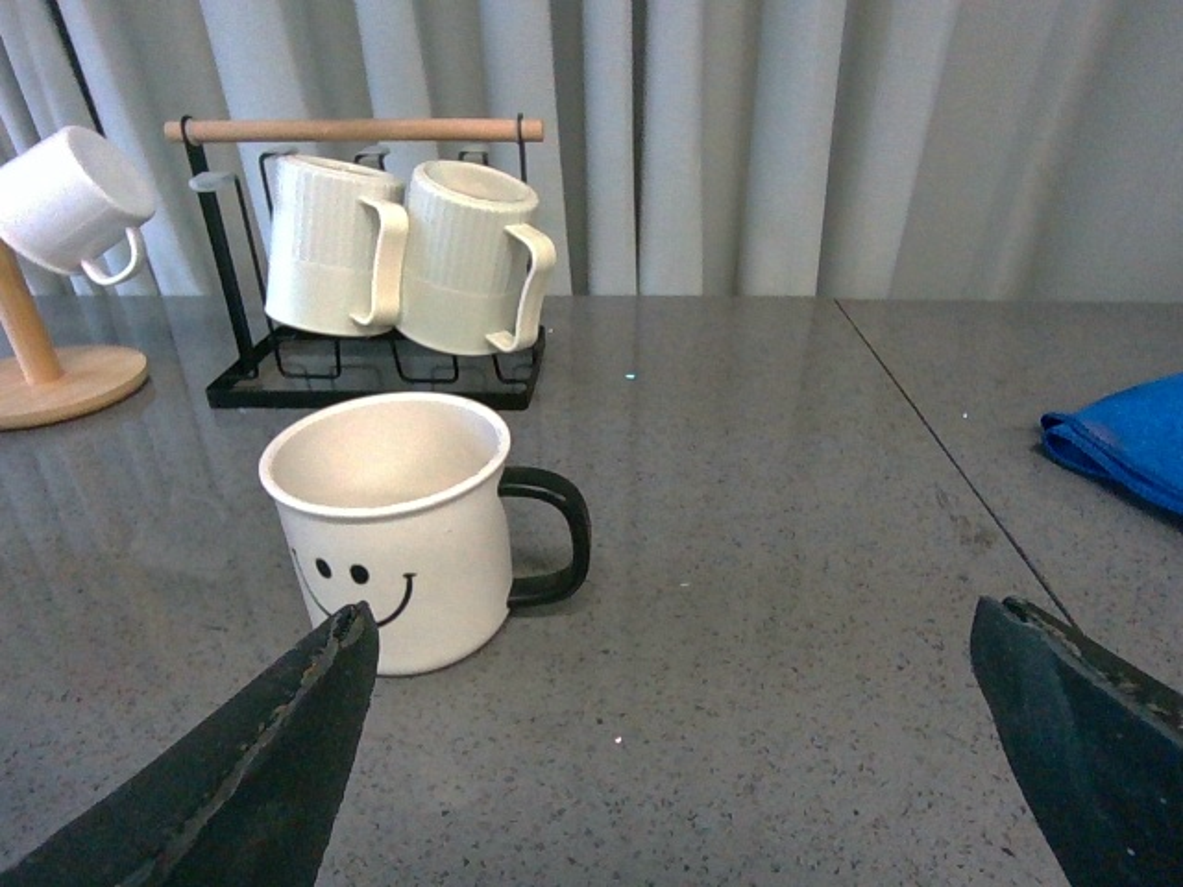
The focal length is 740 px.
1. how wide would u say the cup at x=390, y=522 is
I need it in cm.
10.3 cm
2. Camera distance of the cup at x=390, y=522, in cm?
25.4 cm
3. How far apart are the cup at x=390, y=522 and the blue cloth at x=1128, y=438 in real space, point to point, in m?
0.404 m
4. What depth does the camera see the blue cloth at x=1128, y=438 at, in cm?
41.0 cm
